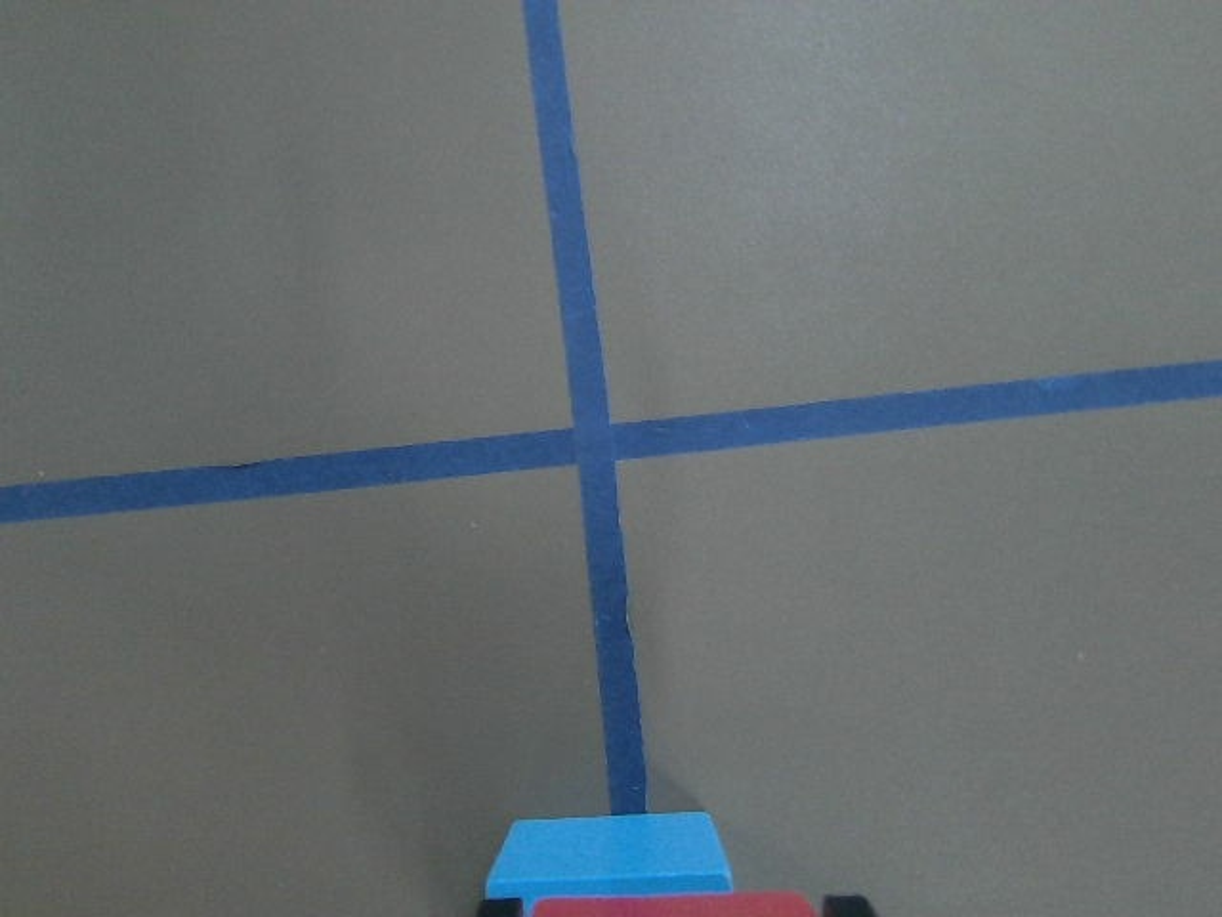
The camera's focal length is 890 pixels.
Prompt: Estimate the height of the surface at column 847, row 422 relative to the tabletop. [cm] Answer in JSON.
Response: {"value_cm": 0}

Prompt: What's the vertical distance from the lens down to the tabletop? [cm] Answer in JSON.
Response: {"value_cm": 23}

